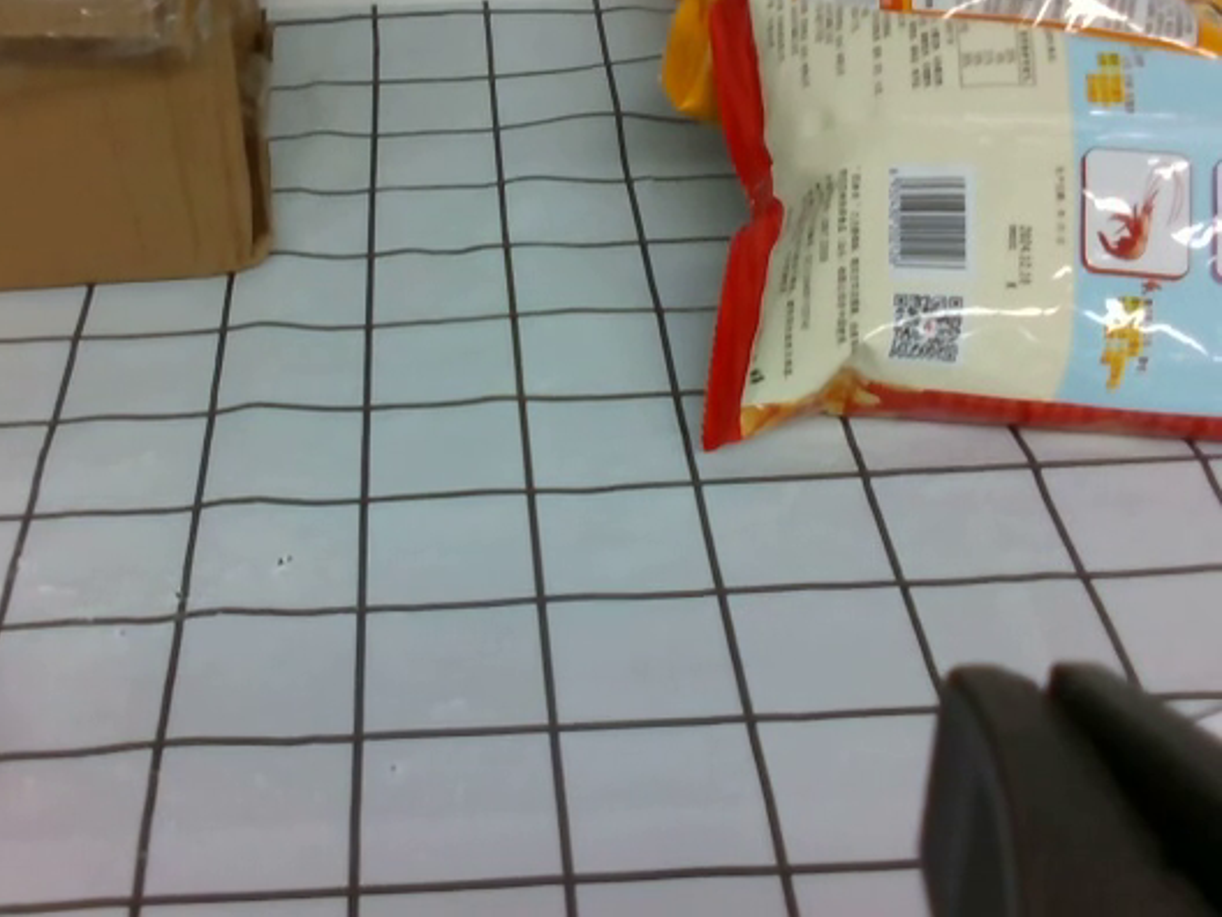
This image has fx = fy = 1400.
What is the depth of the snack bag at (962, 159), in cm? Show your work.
Actual span ~ 11.9 cm
Endpoints: (962, 21), (962, 417)
Apparent span = 417 - 21 = 396 px
Depth = focal length * actual span / apparent span = 1400 * 11.9 / 396 = 42.1 cm
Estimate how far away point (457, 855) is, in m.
0.331
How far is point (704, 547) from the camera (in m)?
0.400
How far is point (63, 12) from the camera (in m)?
0.397
